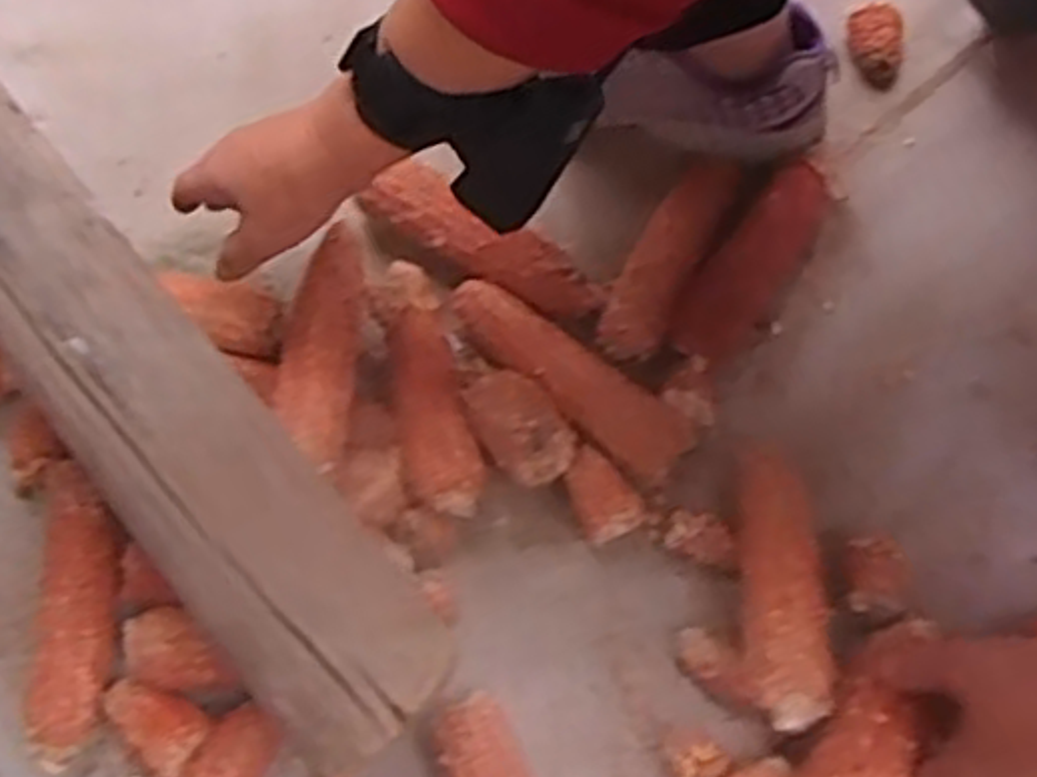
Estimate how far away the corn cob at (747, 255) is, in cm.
61.5
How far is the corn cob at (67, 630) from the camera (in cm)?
57.9
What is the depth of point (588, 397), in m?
0.59
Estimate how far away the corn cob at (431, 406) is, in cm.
60.1
